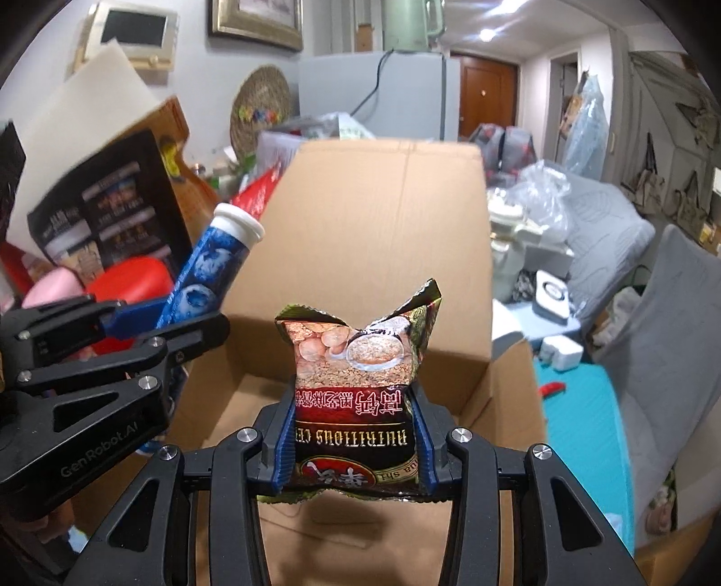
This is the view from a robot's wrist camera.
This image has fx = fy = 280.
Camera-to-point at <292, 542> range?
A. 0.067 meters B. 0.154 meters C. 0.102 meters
B
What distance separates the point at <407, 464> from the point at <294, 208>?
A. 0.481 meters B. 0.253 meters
B
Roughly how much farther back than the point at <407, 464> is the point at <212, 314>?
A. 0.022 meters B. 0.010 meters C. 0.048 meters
C
